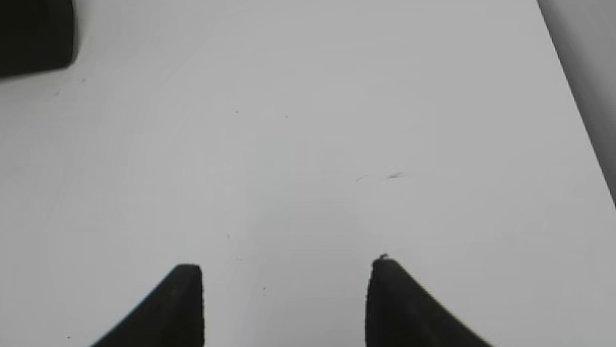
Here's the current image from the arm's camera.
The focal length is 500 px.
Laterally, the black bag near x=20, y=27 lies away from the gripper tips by 17.8 cm to the left.
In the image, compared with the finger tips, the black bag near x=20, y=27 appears higher.
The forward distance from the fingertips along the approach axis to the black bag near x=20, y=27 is 26.6 cm.
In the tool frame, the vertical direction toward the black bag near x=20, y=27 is up.
